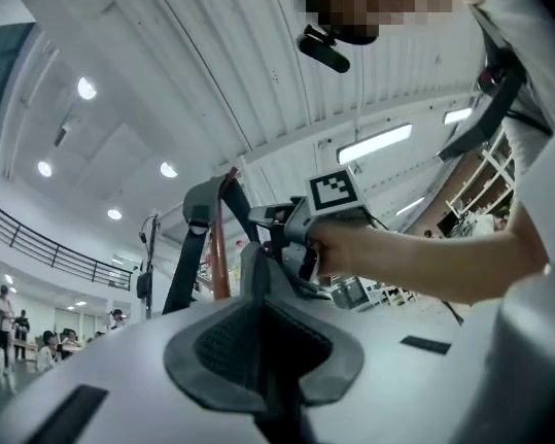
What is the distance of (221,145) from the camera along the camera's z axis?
1.452 metres

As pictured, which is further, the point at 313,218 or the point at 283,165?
the point at 283,165

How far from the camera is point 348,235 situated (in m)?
0.185

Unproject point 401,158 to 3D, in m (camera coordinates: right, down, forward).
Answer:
(2.519, -1.276, 2.627)

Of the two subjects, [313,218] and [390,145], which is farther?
[390,145]

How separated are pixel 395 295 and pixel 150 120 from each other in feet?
22.901

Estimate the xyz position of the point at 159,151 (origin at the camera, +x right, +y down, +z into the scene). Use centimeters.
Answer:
(-95.5, -58.4, 99.9)

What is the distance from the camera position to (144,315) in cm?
43.2

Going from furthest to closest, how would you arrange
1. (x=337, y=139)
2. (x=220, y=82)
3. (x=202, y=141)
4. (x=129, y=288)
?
(x=129, y=288) → (x=337, y=139) → (x=202, y=141) → (x=220, y=82)

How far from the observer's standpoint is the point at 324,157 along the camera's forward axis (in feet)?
6.744

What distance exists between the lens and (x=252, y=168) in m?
1.610

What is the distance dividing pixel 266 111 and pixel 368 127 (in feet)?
4.693

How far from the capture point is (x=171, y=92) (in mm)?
860

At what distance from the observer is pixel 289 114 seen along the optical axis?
142.3 centimetres

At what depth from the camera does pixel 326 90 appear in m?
1.292

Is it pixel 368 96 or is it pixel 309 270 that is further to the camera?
pixel 368 96

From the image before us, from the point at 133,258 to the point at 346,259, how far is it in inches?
271.71

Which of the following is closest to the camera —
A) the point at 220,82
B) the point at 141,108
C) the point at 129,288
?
the point at 141,108

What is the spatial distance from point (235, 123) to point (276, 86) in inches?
20.30

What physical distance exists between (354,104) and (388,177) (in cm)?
224.6

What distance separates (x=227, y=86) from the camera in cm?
101.1

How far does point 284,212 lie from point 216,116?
146.9cm

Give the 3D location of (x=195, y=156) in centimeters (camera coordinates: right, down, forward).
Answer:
(-73.7, -60.6, 123.1)
